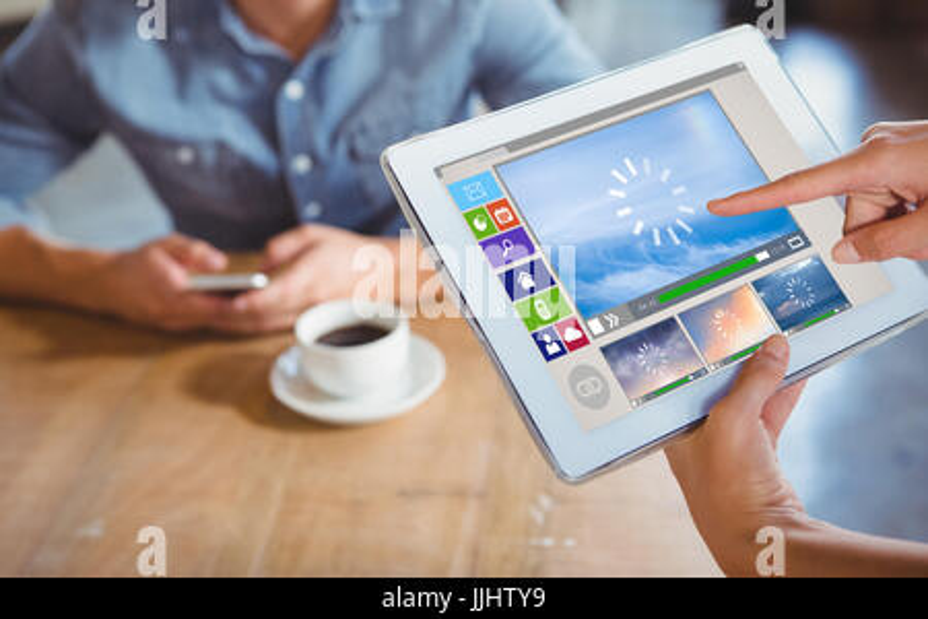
Prompt: I'm wondering whether the white coffee cup is less wide than 170 mm. True or false?
Response: True

Prompt: How far away from the viewer does the smartphone sit (millimeters)?
Response: 1119 mm

Prompt: Length of the straight line joining the smartphone at <229, 283> and the white coffee cup at <357, 360> (millimeters)?
Response: 180 mm

